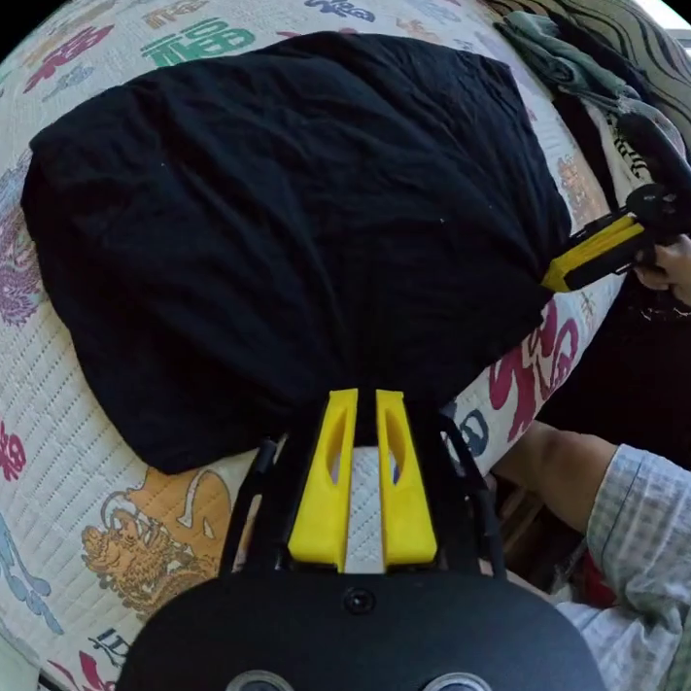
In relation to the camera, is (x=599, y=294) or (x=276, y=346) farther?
(x=599, y=294)

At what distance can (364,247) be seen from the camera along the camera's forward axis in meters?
0.160

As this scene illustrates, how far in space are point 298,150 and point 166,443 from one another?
18.5cm

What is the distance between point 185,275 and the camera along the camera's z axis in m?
0.127

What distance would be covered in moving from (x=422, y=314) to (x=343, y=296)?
51 millimetres

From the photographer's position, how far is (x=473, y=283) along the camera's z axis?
18.0 centimetres

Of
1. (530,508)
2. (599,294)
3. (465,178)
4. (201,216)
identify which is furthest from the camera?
(530,508)

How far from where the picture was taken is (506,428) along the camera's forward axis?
201 mm

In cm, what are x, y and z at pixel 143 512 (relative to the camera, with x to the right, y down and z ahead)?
(-12.9, 9.6, 12.1)

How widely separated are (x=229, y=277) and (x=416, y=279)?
110mm

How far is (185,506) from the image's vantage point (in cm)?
13.0

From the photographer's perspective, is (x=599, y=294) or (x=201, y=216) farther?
(x=599, y=294)

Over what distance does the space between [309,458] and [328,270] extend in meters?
0.108

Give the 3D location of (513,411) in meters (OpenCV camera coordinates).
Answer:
(0.147, 0.054, 0.204)

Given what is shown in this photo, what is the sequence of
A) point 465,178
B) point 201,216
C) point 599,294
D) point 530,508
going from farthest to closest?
point 530,508, point 599,294, point 465,178, point 201,216

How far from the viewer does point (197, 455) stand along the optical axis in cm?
13.1

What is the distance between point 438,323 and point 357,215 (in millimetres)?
85

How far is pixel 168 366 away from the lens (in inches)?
5.09

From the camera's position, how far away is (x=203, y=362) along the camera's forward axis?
133mm

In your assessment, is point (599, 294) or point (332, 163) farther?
point (599, 294)

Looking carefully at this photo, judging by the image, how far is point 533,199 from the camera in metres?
0.197

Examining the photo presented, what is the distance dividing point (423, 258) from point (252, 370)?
0.125 m

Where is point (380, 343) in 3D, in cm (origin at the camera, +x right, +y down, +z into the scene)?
(2.1, -0.1, 16.2)
